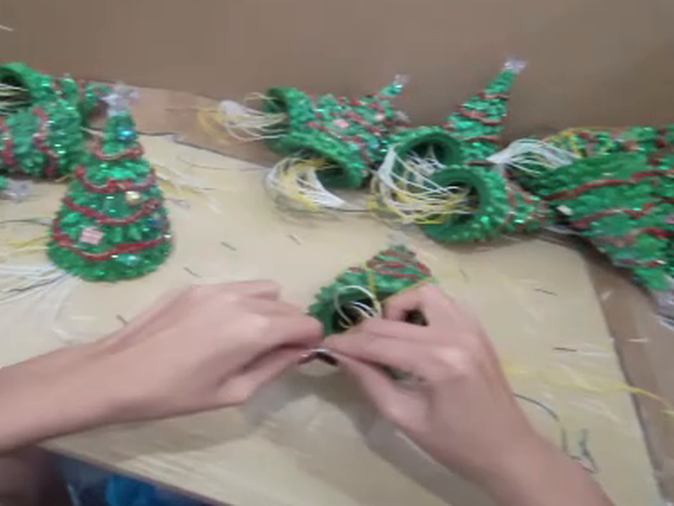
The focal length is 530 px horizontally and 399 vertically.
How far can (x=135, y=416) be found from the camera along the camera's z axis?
23.9cm

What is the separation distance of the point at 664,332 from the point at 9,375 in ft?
1.759

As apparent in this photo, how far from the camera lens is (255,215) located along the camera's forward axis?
0.526 metres

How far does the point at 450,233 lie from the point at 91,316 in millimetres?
349

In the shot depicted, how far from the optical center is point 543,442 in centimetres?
29.5

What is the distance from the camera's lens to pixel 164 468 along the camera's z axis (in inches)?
12.10

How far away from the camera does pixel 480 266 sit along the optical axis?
56.6 centimetres

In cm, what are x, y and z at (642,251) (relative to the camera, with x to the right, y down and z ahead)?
(28.2, -0.7, 58.1)

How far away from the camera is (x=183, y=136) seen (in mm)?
611

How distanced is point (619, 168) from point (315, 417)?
427 mm

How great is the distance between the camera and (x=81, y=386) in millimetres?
227

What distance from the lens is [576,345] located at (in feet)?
1.665

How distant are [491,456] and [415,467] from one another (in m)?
0.095

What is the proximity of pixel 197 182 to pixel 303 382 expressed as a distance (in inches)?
11.16

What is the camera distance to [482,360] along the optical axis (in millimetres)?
289

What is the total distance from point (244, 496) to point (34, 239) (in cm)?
29.1

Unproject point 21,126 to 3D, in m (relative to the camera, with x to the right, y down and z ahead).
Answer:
(-0.286, -0.152, 0.426)

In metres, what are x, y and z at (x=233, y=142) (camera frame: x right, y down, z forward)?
(-0.127, -0.179, 0.621)
